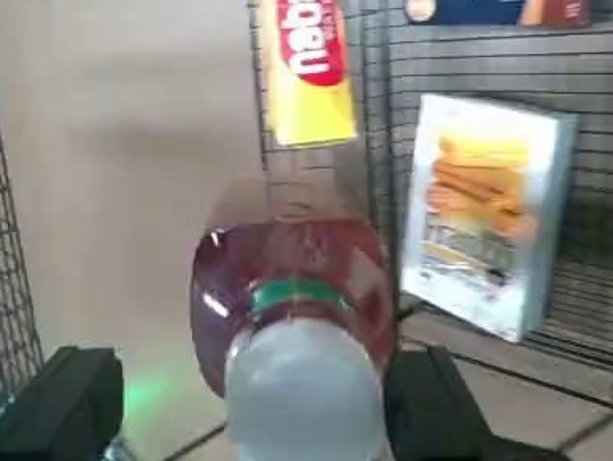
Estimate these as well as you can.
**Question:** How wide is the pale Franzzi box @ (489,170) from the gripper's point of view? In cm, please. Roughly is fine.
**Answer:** Just about 10 cm.

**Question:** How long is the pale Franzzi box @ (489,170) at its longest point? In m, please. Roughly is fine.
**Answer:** Best guess, 0.16 m.

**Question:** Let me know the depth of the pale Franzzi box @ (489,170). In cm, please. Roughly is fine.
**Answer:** The pale Franzzi box @ (489,170) sits about 41 cm away.

